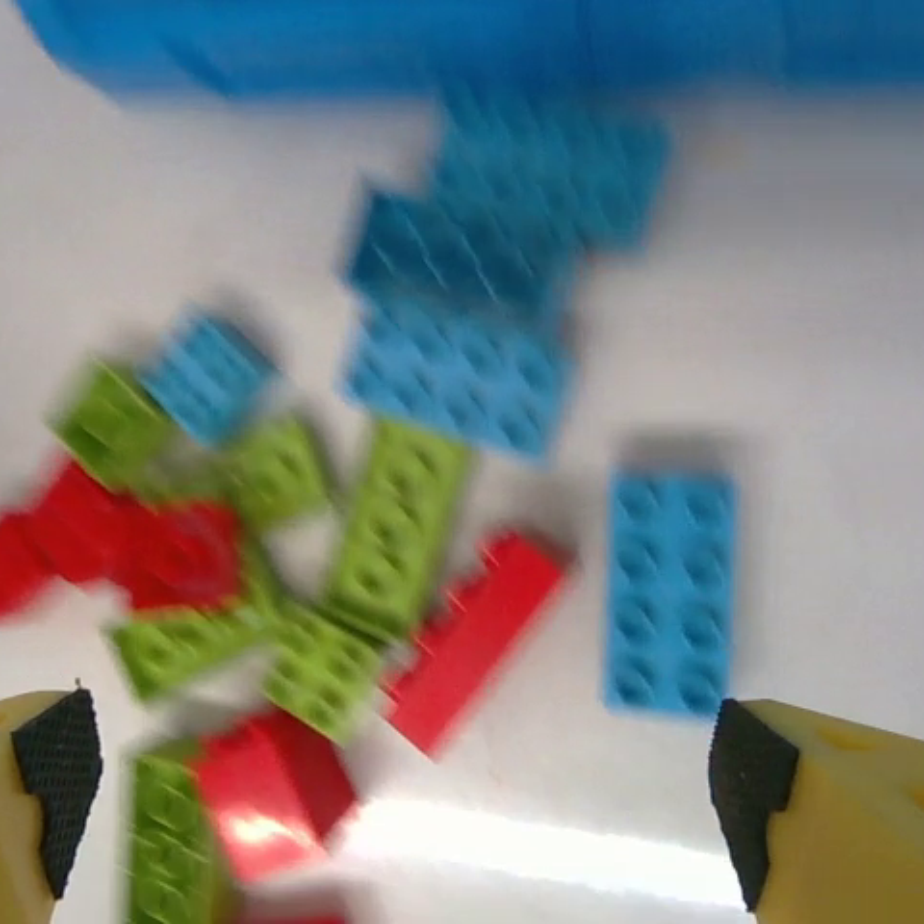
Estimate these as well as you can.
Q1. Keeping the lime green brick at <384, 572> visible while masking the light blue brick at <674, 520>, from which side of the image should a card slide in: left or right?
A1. right

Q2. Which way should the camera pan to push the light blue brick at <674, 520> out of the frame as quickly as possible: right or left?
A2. left

